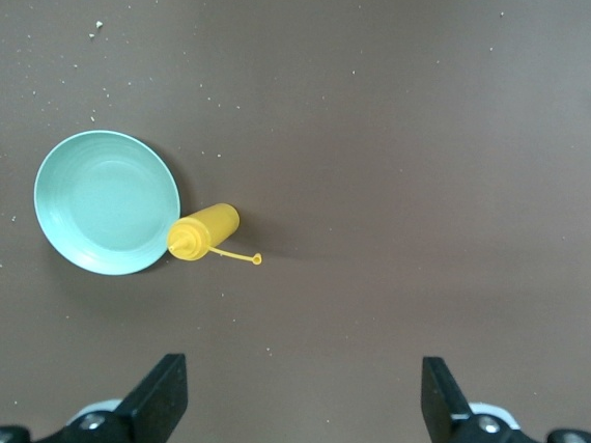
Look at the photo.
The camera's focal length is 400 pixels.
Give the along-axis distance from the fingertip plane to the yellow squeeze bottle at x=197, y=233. 10.4 in
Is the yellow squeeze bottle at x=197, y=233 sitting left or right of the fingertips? left
